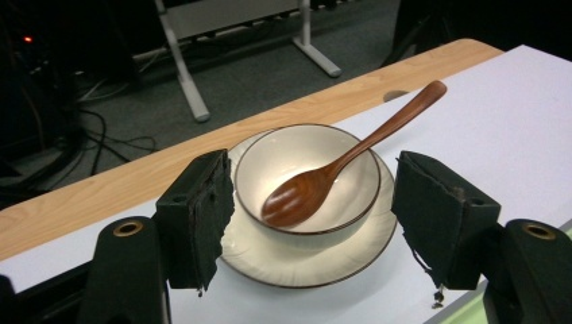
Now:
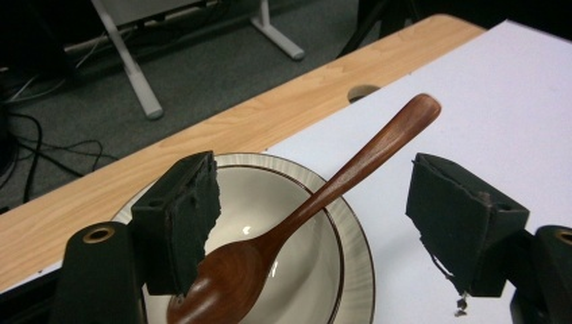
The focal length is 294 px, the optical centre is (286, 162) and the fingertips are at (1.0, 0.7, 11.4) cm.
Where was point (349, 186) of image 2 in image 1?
[383, 137]
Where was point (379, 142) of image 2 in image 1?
[406, 109]
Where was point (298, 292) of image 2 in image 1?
[345, 210]
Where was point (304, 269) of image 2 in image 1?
[349, 198]
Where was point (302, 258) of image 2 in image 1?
[349, 191]
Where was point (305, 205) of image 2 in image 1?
[357, 146]
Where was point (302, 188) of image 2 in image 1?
[352, 137]
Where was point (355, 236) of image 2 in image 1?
[388, 180]
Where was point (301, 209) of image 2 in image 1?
[355, 148]
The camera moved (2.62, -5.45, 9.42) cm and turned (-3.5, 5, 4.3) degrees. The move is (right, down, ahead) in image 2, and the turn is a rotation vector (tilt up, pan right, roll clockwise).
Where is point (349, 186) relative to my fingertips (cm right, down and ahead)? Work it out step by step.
In image 1: (383, 137)
Lens distortion: small
With the camera's turn undone = (383, 137) rotated by (3.5, -5, -4.3) degrees = (353, 113)
Disparity in y = 113 - 186 = -73 px
Pixels from centre = 113 - 162 = -49 px
Depth = (focal length * move down - pixels from centre * move ahead) / disparity = (294 * (-5.45) - (-49) * 9.42) / (-73) = (-1602.3 - (-461.58)) / (-73) = -1140.72 / (-73) = 15.6 cm
Right of the camera = (x - centre x) * depth / focal length = (349 - 286) * 15.6 / 294 = 3.3 cm
Down from the camera = (y - centre y) * depth / focal length = (186 - 162) * 15.6 / 294 = 1.3 cm
Offset = (right, down, depth) - fingertips = (3.3, 1.3, 15.6) - (1.0, 0.7, 11.4) = (2.3, 0.6, 4.2) cm
Between the fingers? no
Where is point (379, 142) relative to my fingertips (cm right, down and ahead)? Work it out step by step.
In image 1: (406, 109)
Lens distortion: small
With the camera's turn undone = (406, 109) rotated by (3.5, -5, -4.3) degrees = (374, 84)
Disparity in y = 84 - 142 = -58 px
Pixels from centre = 84 - 162 = -78 px
Depth = (focal length * move down - pixels from centre * move ahead) / disparity = (294 * (-5.45) - (-78) * 9.42) / (-58) = (-1602.3 - (-734.76)) / (-58) = -867.54 / (-58) = 15.0 cm
Right of the camera = (x - centre x) * depth / focal length = (379 - 286) * 15.0 / 294 = 4.7 cm
Down from the camera = (y - centre y) * depth / focal length = (142 - 162) * 15.0 / 294 = -1.0 cm
Offset = (right, down, depth) - fingertips = (4.7, -1.0, 15.0) - (1.0, 0.7, 11.4) = (3.7, -1.7, 3.6) cm
Between the fingers? no
